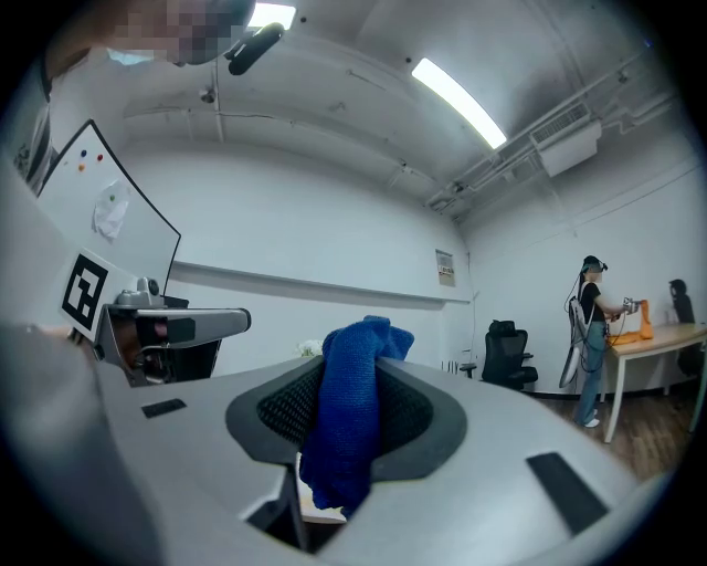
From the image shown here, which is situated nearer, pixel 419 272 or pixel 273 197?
pixel 273 197

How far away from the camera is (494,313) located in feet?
6.701

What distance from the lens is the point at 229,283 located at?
128.3 cm

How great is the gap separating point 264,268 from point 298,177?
3.617ft

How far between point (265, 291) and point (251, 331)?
374mm

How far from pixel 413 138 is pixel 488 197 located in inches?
63.88

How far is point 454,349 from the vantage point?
6.843 ft

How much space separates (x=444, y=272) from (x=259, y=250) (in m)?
2.370

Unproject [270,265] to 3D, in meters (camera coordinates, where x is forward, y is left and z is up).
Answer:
(1.340, 0.702, 0.097)

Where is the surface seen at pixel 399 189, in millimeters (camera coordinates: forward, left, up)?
(2285, -711, 1318)

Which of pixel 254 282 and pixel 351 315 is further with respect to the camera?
pixel 351 315

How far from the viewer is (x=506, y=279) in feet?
6.337

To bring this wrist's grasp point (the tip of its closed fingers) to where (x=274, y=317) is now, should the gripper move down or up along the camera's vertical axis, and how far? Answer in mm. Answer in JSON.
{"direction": "down", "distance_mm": 310}

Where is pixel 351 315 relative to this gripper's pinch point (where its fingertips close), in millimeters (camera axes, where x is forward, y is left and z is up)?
(1591, -5, -345)

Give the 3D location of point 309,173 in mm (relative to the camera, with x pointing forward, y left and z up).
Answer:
(1729, 492, 1217)

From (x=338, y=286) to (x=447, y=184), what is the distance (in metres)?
2.262

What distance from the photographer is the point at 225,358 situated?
1.123m

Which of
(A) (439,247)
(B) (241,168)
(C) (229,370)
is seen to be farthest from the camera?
(A) (439,247)

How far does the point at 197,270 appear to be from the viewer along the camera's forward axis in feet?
3.843

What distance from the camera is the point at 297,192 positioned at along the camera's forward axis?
160.5 centimetres

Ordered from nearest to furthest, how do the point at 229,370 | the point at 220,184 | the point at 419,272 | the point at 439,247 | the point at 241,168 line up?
the point at 229,370, the point at 220,184, the point at 241,168, the point at 419,272, the point at 439,247

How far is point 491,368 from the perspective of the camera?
4.461ft

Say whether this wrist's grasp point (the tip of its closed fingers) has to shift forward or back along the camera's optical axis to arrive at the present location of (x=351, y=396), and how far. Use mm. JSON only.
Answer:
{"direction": "back", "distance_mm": 25}

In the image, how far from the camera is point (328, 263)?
1.564 meters

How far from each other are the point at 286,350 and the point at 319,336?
33.1 centimetres

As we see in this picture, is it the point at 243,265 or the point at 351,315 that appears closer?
the point at 243,265

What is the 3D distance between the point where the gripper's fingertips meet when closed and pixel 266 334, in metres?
1.492
